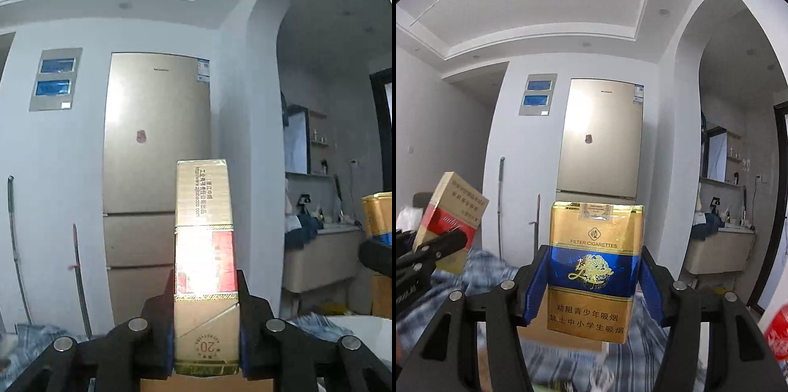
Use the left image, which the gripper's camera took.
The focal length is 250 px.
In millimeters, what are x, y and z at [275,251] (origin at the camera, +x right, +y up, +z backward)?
(476, -330, -1419)

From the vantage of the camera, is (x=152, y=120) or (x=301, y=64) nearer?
(x=152, y=120)

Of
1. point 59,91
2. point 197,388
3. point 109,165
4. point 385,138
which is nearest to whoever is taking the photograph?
point 197,388

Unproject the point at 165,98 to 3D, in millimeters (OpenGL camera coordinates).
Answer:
(-154, 478, -1156)

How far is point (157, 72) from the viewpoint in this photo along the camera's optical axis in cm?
114.4

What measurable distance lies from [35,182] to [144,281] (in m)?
1.002

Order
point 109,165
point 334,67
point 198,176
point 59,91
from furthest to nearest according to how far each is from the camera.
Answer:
1. point 334,67
2. point 59,91
3. point 109,165
4. point 198,176

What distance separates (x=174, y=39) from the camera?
1709 mm

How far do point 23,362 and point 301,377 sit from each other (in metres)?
0.457

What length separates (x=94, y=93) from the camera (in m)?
1.527

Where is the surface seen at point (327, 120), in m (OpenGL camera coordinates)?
(1.237, 0.734, -2.084)

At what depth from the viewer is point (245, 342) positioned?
6.9 centimetres

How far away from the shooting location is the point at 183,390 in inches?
11.76

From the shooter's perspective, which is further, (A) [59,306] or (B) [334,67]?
(B) [334,67]

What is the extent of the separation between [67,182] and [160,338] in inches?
64.43

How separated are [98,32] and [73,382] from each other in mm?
2111

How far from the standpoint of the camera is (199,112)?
47.71 inches

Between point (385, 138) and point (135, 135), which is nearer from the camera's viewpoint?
point (135, 135)

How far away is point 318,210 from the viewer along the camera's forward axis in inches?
79.54

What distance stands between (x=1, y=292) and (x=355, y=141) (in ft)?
10.226

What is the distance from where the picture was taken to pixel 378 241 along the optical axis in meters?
0.124

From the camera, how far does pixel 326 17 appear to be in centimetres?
129.5

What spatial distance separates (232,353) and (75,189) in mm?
1632
